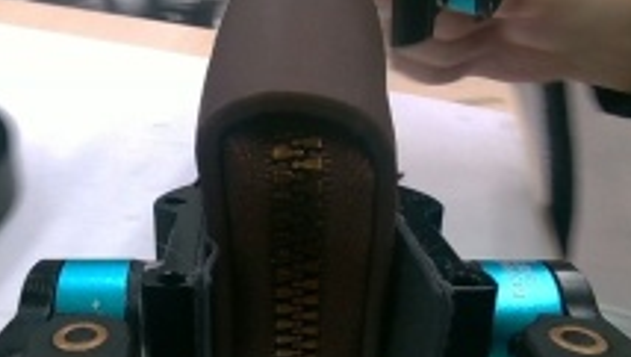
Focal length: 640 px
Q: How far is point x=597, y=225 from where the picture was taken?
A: 173.3 centimeters
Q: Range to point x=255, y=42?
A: 8.9 centimeters
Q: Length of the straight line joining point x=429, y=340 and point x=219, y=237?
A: 3.0 centimeters
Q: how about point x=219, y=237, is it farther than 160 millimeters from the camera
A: No
